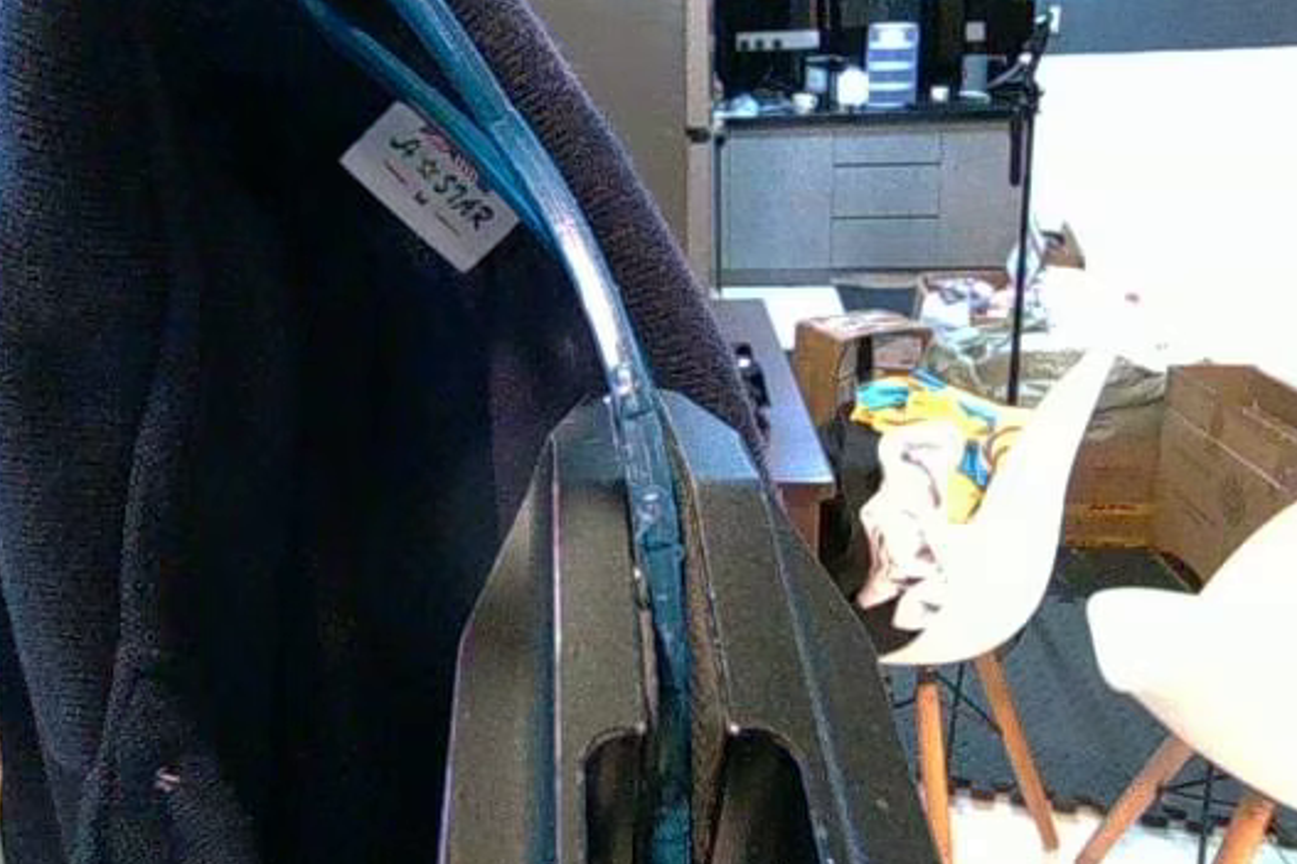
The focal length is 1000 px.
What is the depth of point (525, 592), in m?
0.073
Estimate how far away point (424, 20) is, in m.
0.091
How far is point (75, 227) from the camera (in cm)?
11.7
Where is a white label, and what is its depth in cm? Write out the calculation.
Position in the image: (402, 158)
Endpoints: (369, 128), (495, 245)
Size in pixels = √((495 - 369)² + (245 - 128)²) = 172 px
True size ≈ 2.2 cm
Distance from the camera = focal length × true size / size in pixels = 1000 × 2.2 / 172 = 12.8 cm
